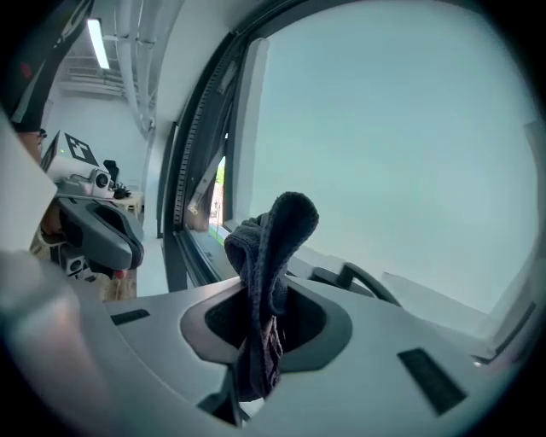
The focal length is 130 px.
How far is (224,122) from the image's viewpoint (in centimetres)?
35.7

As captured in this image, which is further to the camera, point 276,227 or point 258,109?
point 258,109

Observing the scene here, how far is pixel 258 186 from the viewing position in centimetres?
36.0

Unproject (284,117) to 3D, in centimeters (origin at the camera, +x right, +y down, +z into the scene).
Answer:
(3.2, -23.8, 27.1)

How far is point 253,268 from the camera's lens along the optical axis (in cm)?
8.0

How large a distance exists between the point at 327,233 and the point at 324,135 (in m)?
0.19

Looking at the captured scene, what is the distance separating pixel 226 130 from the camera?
1.194ft

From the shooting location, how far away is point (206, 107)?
11.37 inches

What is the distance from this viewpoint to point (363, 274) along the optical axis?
153 millimetres

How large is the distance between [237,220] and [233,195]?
3.44 inches

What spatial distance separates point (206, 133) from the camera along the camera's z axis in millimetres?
322

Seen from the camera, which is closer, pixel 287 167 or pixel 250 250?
pixel 250 250

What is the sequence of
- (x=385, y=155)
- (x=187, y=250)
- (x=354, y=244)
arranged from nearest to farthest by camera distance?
(x=385, y=155), (x=354, y=244), (x=187, y=250)

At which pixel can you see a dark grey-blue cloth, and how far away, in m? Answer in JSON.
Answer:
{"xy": [271, 242], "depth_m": 0.079}

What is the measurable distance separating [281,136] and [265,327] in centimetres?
34.5

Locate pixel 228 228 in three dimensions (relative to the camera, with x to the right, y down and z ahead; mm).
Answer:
(-146, 47, 419)

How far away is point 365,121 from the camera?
0.529ft

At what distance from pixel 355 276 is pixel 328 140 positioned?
0.791ft
